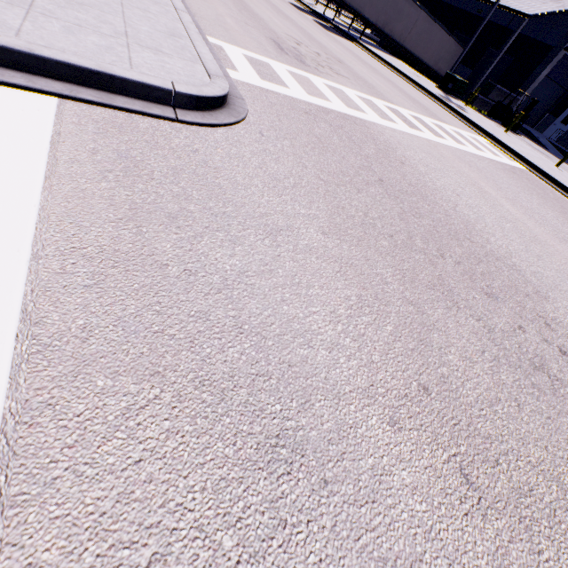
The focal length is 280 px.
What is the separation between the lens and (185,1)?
935 centimetres

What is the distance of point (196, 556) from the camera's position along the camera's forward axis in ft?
4.62

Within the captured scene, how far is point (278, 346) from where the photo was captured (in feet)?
7.69

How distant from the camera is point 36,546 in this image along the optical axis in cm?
125

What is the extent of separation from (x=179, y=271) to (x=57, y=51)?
11.8 ft

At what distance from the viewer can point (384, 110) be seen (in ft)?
33.2

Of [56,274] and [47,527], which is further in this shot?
[56,274]

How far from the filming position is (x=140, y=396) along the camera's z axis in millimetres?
1761

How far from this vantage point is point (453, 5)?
29297mm

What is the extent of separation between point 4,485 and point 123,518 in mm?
566

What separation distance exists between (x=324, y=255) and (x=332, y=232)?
54 centimetres

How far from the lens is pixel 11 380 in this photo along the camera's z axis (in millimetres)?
1583

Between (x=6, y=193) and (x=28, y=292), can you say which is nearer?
(x=28, y=292)

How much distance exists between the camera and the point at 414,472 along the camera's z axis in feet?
6.82

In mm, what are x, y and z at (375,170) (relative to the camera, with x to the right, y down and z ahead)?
(1890, -2328, 5844)

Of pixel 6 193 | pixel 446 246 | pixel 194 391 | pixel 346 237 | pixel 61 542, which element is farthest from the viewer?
pixel 446 246

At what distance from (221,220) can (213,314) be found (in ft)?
4.03

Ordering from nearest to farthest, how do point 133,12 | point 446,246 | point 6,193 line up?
point 6,193, point 446,246, point 133,12

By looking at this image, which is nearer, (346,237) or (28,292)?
(28,292)

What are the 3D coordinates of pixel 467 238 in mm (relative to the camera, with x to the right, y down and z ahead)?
(3423, -854, 5305)

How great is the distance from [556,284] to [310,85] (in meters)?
8.01

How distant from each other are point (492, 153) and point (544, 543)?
15.1 m

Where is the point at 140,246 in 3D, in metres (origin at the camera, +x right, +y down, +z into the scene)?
(-1.26, -0.33, 2.49)
